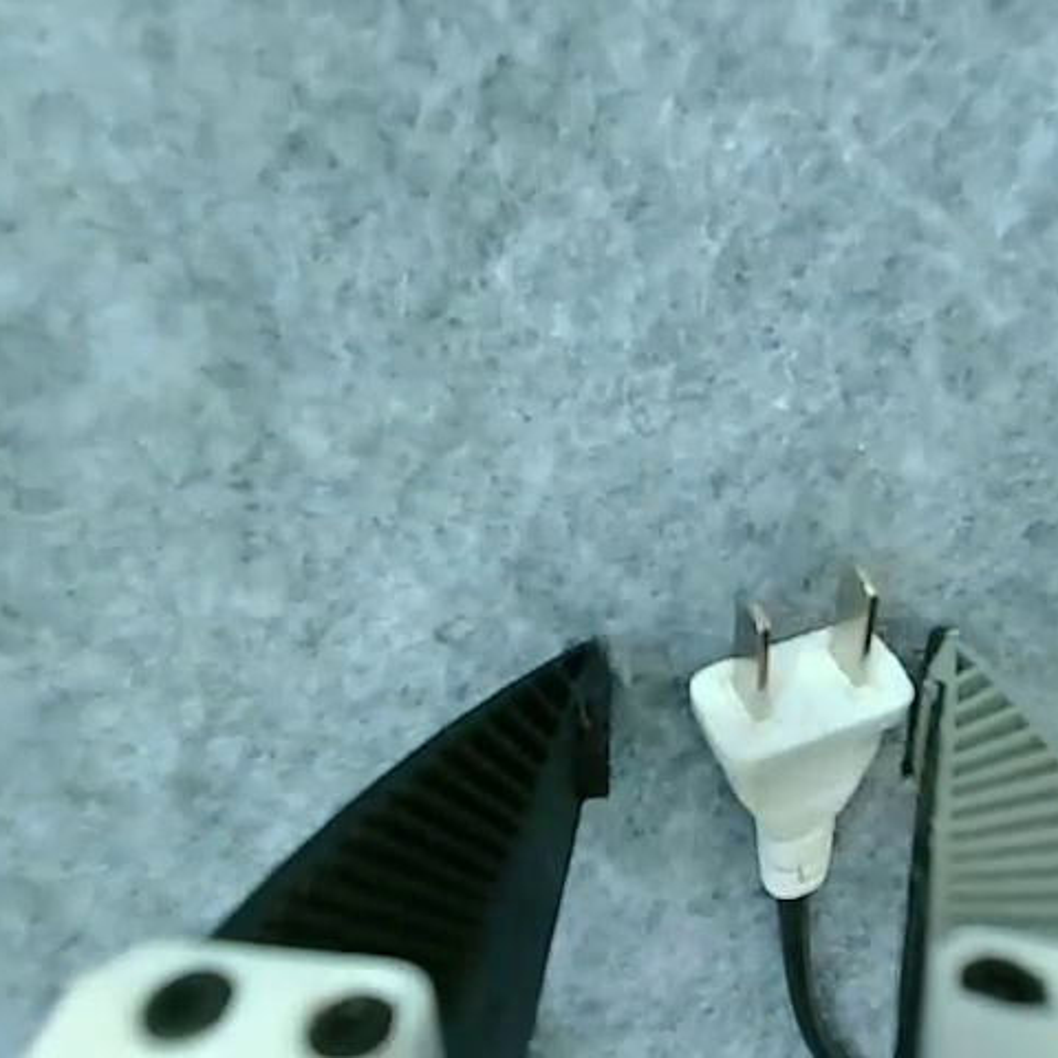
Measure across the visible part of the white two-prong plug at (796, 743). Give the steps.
True size ~ 2.4 cm
Opposite edges: (724, 771), (913, 699)
Size in the image = sqrt((913 - 724)**2 + (771 - 699)**2) = 202 px
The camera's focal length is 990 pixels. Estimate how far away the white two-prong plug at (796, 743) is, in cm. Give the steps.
Depth = focal length * true size / size in the image = 990 * 2.4 / 202 = 11.8 cm
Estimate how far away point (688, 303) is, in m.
0.096
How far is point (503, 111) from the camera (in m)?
0.085
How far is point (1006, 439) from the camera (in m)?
0.111
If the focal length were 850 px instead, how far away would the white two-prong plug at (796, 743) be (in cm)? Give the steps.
Depth = focal length * true size / size in the image = 850 * 2.4 / 202 = 10.1 cm
